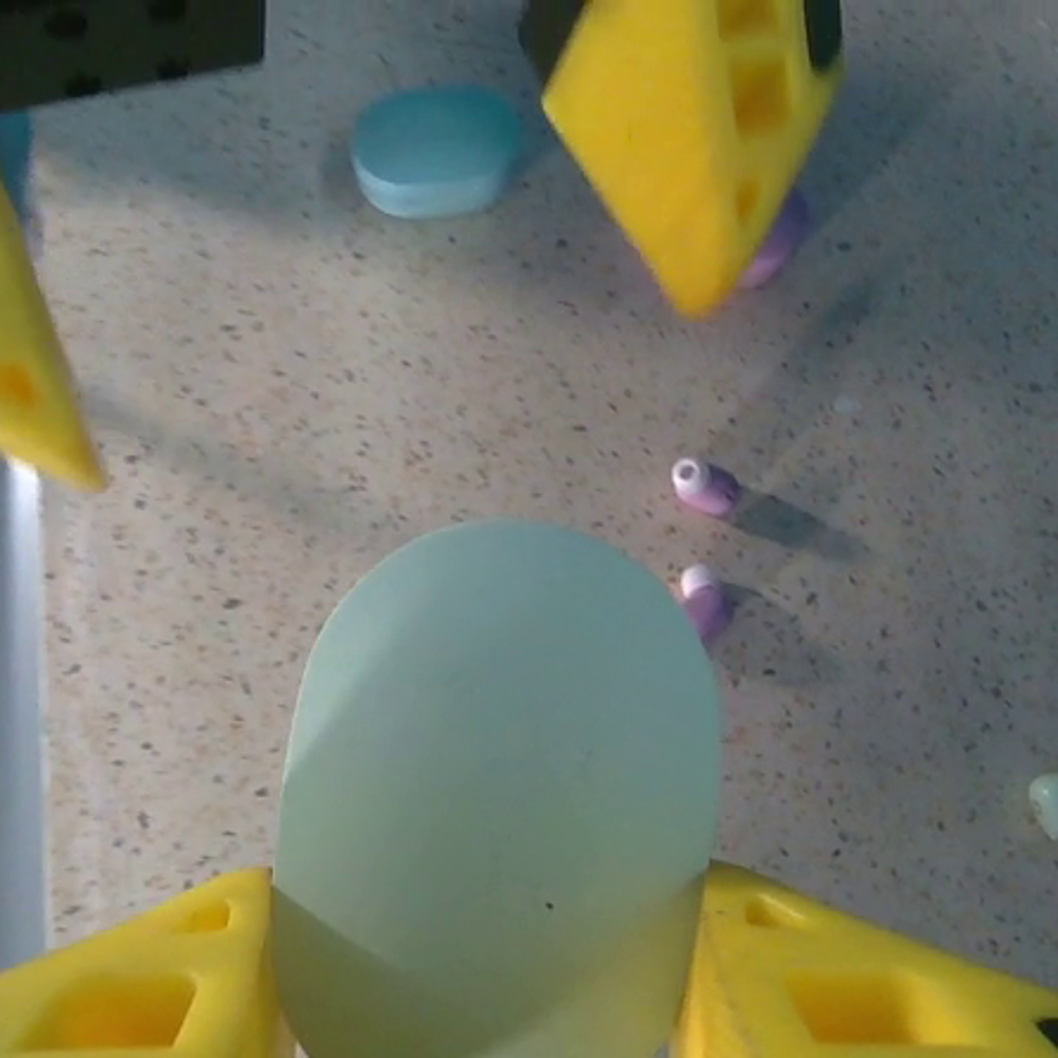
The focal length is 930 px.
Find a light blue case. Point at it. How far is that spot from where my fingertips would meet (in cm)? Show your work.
Where the fingertips would meet: at (486, 923), depth ≈ 9.3 cm
Light blue case: at (437, 148), depth ≈ 32.1 cm
Ahead = object depth - fingertip depth = 32.1 - 9.3 = 22.8 cm
Right of the fingertips ≈ -1.4 cm
Down from the fingertips ≈ -18.4 cm
Total distance = sqrt(ahead^2 + right^2 + down^2) = sqrt(22.8^2 + (-1.4)^2 + (-18.4)^2) = 29.3 cm
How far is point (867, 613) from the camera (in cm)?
31.0
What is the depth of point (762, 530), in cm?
31.6
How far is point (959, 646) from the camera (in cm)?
30.8
